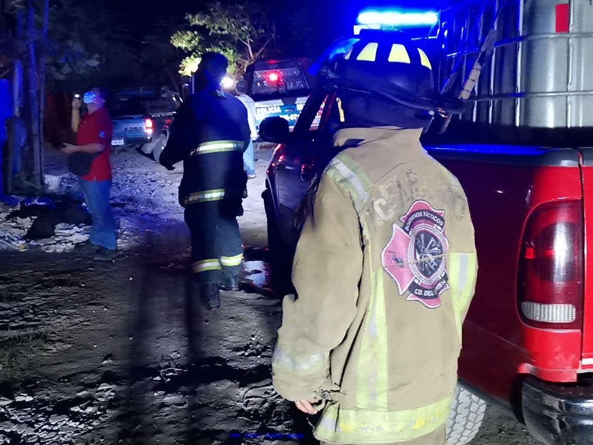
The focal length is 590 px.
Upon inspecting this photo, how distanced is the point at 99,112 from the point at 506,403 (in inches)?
184

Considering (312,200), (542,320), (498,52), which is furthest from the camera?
(498,52)

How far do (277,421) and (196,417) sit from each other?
433 millimetres

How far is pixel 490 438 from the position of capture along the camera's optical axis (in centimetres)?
300

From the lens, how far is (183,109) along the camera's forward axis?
4296 mm

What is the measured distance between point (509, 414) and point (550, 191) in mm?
908

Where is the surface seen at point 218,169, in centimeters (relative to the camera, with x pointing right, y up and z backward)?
(-57, 39, -437)

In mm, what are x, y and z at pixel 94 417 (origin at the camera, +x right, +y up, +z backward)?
(-1074, -1040, -3214)

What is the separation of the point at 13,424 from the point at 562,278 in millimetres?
2786

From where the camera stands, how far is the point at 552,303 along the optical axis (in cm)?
206

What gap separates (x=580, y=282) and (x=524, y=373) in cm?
41

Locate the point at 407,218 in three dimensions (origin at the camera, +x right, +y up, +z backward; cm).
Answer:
(30, 1, -161)

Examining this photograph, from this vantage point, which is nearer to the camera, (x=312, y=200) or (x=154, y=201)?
(x=312, y=200)

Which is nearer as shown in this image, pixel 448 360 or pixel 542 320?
pixel 448 360

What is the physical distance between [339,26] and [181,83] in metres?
10.3

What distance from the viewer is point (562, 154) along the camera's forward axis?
6.56ft

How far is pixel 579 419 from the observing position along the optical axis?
2.00 meters

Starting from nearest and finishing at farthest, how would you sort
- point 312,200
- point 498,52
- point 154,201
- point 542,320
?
point 312,200
point 542,320
point 498,52
point 154,201

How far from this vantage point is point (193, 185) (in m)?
4.38

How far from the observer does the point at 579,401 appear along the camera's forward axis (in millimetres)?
2001

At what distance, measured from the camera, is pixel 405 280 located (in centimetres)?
160

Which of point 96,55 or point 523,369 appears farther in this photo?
point 96,55

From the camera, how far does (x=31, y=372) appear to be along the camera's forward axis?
3704 millimetres
